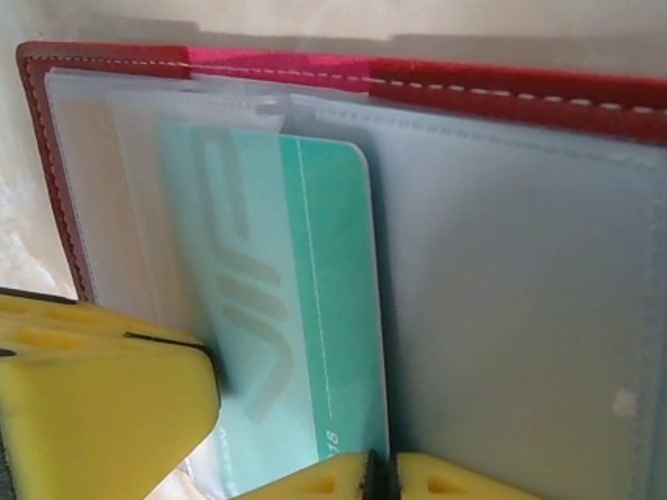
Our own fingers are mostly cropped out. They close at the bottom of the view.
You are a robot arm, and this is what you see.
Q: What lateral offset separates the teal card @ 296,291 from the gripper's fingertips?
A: The horizontal offset in the image from the tool tip to the teal card @ 296,291 is 0.014 m left.
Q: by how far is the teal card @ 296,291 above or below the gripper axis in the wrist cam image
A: Looking through the wrist camera, the vertical separation between the gripper's forward line and the teal card @ 296,291 is 0.026 m up.
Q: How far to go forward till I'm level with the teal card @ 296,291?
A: Depth-wise, along the approach, the teal card @ 296,291 lies in front of the fingers by 0.013 m.
